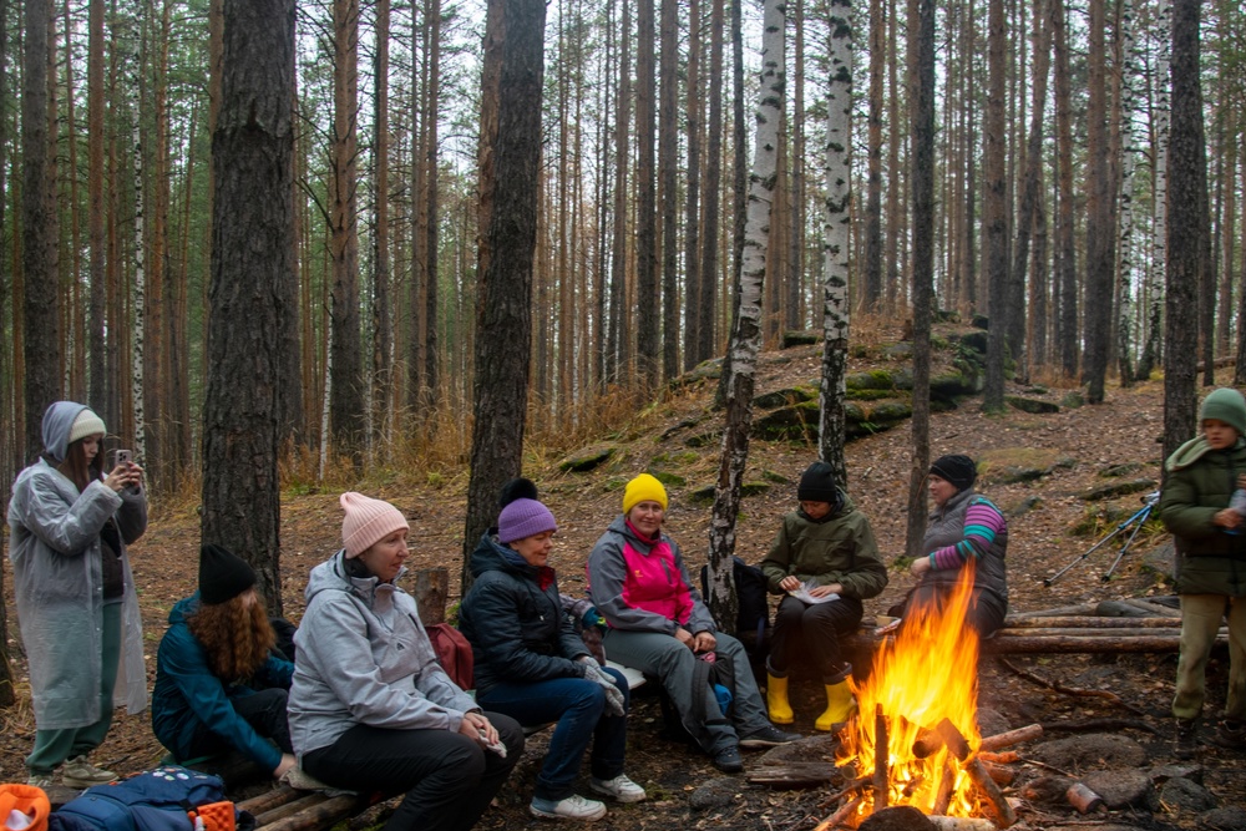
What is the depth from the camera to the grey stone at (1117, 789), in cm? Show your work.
Edge pixels: (1082, 782), (1151, 778)
Actual span across the view ≈ 30.8 cm
Apparent span = √((1151 - 1082)² + (782 - 778)²) = 69 px
Focal length ≈ 1020 px
Distance = focal length · actual span / apparent span = 1020 · 30.8 / 69 = 455.3 cm
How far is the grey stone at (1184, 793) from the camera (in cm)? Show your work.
Edge pixels: (1162, 785), (1215, 806)
Actual span across the view ≈ 26.4 cm
Apparent span = √((1215 - 1162)² + (806 - 785)²) = 57 px
Distance = focal length · actual span / apparent span = 1020 · 26.4 / 57 = 472.4 cm
